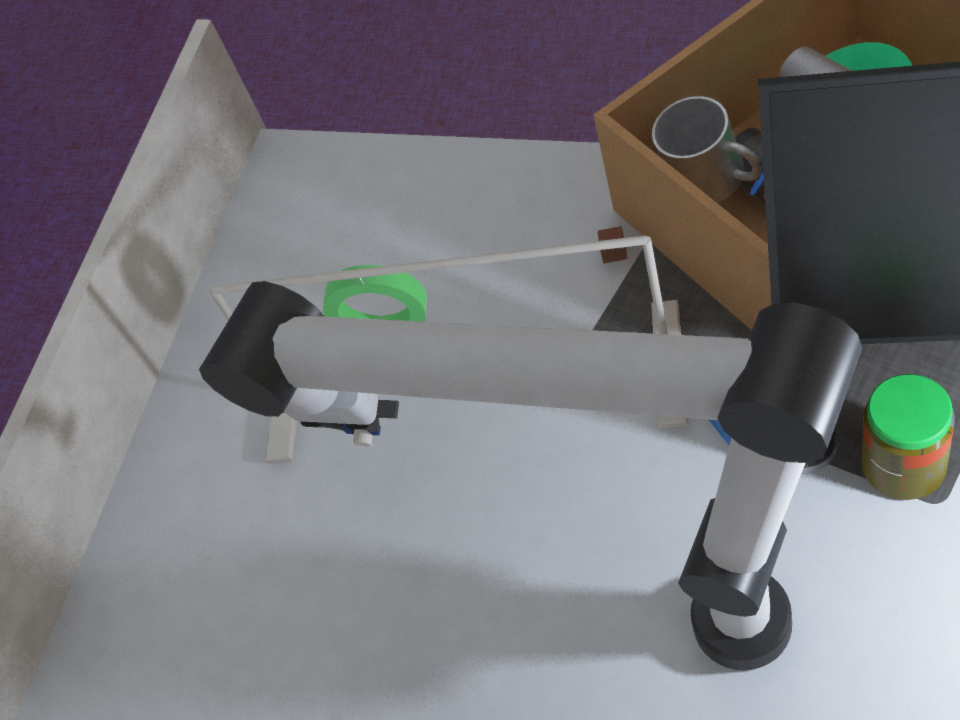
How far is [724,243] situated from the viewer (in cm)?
138.3

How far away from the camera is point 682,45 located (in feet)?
8.43

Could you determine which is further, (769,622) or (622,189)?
(622,189)

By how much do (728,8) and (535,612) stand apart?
161.9 cm

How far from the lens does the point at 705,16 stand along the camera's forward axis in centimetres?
259.8

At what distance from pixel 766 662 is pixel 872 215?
43.1 centimetres

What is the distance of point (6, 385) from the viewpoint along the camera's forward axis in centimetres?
248.0

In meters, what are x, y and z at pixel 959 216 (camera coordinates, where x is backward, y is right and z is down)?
(-1.149, 0.414, -0.124)

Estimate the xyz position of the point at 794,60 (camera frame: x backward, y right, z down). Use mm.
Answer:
(-1452, 343, -327)

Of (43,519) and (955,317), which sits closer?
(955,317)

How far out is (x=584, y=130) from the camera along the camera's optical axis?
2508mm

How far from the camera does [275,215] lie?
1.72 metres

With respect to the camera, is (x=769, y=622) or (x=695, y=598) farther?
(x=769, y=622)

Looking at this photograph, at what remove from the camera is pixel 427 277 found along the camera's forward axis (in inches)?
63.44

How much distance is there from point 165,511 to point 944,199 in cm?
89.9

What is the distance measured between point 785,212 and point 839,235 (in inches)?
2.35

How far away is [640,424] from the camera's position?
4.726 feet
